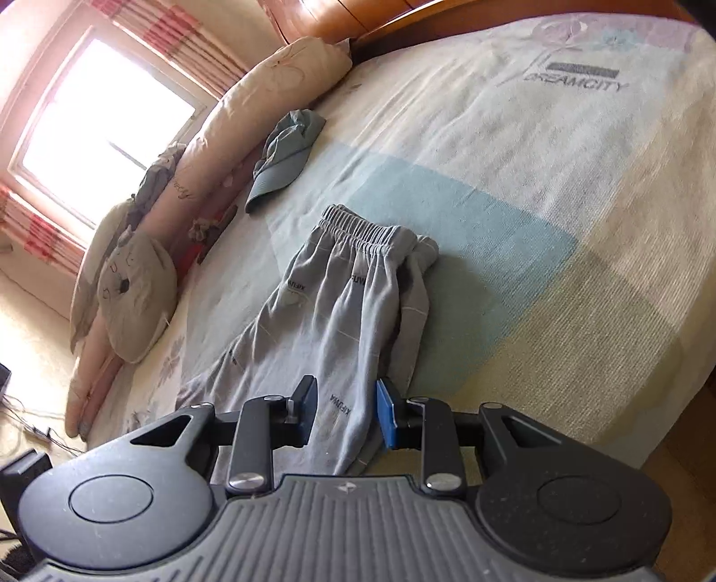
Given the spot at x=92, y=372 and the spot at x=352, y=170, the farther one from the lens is the spot at x=92, y=372.
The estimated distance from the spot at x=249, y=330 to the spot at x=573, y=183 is 0.297 metres.
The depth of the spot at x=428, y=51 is 0.450 metres.
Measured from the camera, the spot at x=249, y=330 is 0.320 metres away.
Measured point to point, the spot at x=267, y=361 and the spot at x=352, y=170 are 0.238 metres apart.
